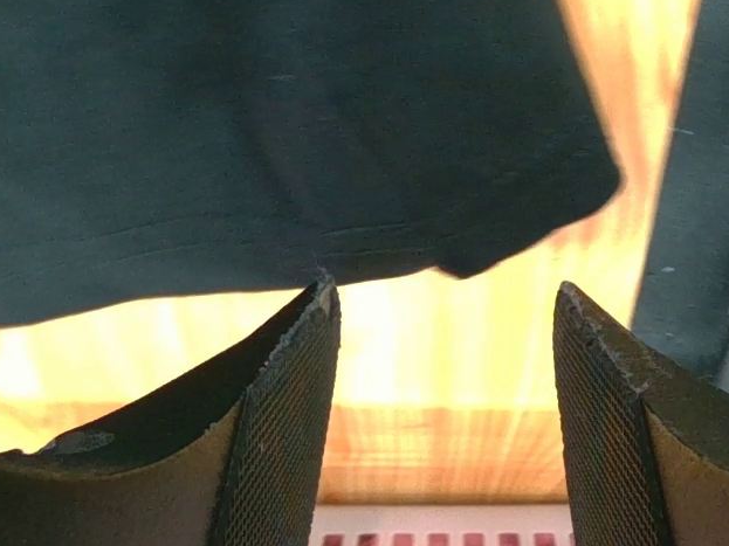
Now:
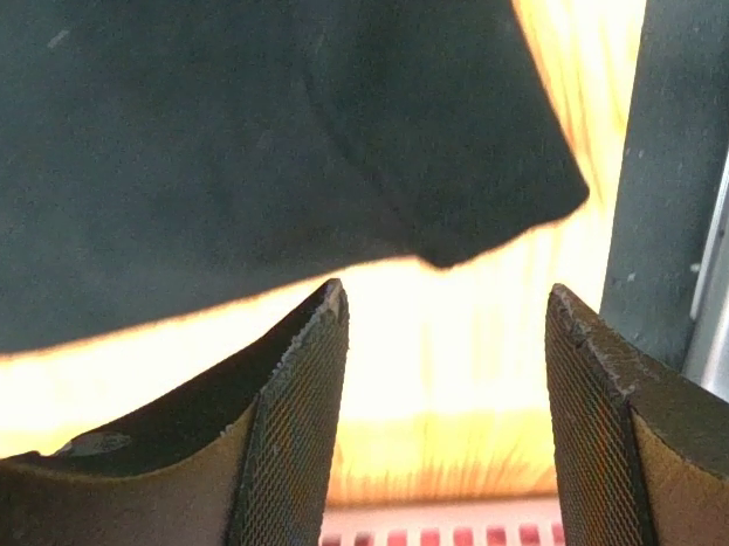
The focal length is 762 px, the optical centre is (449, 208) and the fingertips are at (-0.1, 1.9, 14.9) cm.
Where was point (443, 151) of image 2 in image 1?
[459, 125]
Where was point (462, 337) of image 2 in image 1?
[480, 331]
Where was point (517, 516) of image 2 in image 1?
[533, 518]
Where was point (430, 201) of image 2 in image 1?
[444, 182]
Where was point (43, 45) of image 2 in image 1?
out of view
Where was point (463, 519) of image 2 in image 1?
[475, 520]
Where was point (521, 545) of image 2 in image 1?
out of view
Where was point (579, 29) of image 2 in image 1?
out of view
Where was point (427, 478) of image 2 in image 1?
[439, 477]
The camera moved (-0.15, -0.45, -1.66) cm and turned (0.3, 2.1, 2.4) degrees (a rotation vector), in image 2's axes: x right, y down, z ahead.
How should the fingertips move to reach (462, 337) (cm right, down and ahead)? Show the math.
Match in image 1: (480, 331)
Lens distortion: small
Without the rotation = (480, 331) rotated by (-0.3, -2.1, -2.4) degrees = (457, 334)
Parallax in x = 457 - 462 = -5 px, too small to triangulate
Estimated depth ≈ 20.2 cm
Right of the camera = (x - centre x) · depth / focal length = (462 - 449) · 20.2 / 762 = 0.3 cm
Down from the camera = (y - centre y) · depth / focal length = (337 - 208) · 20.2 / 762 = 3.4 cm
From the fingertips = (right, down, depth) - fingertips = (0.3, 3.4, 20.2) - (-0.1, 1.9, 14.9) = (0.4, 1.5, 5.3) cm
Between the fingers? no
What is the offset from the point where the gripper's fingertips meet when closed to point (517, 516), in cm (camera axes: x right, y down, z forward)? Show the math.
Match in image 1: (533, 518)
Lens distortion: small
Without the rotation = (533, 518) rotated by (-0.3, -2.1, -2.4) degrees = (518, 518)
Parallax in y = 518 - 516 = 2 px, too small to triangulate
Estimated depth ≈ 24.6 cm
Right of the camera = (x - centre x) · depth / focal length = (517 - 449) · 24.6 / 762 = 2.2 cm
Down from the camera = (y - centre y) · depth / focal length = (516 - 208) · 24.6 / 762 = 9.9 cm
From the fingertips = (right, down, depth) - fingertips = (2.2, 9.9, 24.6) - (-0.1, 1.9, 14.9) = (2.3, 8.0, 9.7) cm
Between the fingers? no
